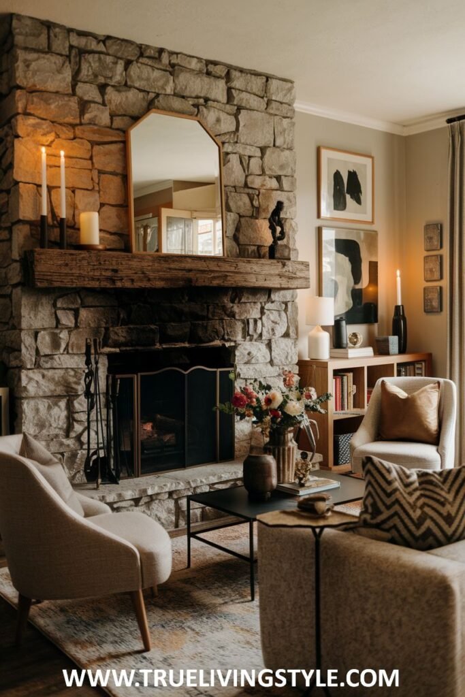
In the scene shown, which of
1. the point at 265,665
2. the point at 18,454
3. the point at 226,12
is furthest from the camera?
the point at 226,12

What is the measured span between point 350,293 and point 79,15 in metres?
3.04

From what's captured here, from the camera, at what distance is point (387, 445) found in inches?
172

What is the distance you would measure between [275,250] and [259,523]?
108 inches

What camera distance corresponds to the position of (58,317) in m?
3.87

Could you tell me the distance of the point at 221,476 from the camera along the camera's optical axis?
4.22m

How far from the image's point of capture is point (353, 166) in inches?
225

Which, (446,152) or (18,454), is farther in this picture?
(446,152)

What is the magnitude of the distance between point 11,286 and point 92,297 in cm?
45

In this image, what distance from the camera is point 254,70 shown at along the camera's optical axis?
4.68 m

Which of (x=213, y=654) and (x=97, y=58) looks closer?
(x=213, y=654)

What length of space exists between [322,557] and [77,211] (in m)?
2.58

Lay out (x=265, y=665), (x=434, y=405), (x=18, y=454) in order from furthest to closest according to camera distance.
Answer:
(x=434, y=405) > (x=18, y=454) > (x=265, y=665)

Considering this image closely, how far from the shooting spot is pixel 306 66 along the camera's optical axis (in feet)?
15.0

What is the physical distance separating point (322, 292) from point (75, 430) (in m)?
2.46

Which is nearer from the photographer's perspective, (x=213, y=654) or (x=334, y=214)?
(x=213, y=654)

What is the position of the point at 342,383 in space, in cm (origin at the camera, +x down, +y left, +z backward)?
(27, -85, -529)

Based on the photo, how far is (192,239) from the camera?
4359mm

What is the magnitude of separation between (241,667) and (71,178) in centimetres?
274

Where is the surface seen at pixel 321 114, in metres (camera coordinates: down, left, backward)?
(-1.88, -0.71, -5.50)

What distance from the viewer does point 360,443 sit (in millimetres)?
4434

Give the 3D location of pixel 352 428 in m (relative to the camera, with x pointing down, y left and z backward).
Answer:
(0.64, -0.97, -5.52)

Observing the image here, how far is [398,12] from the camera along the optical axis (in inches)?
149
